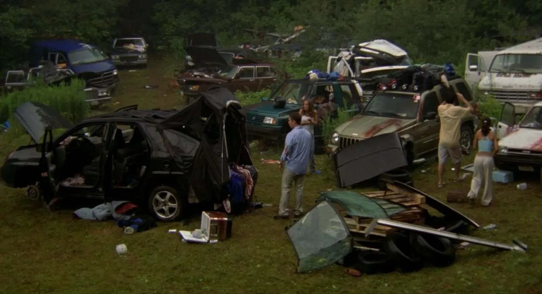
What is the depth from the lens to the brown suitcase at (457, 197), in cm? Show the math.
Edges: (446, 198), (467, 198)
True span parallel to the image plane ≈ 36.0 cm
Span in pixels = 467 − 446 = 21 px
Focal length ≈ 670 px
Depth = focal length × true span / span in pixels = 670 × 36.0 / 21 = 1148.6 cm
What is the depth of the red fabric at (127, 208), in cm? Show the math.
Edges: (115, 208), (138, 207)
True span parallel to the image plane ≈ 35.9 cm
Span in pixels = √((138 − 115)² + (208 − 207)²) = 23 px
Depth = focal length × true span / span in pixels = 670 × 35.9 / 23 = 1045.8 cm
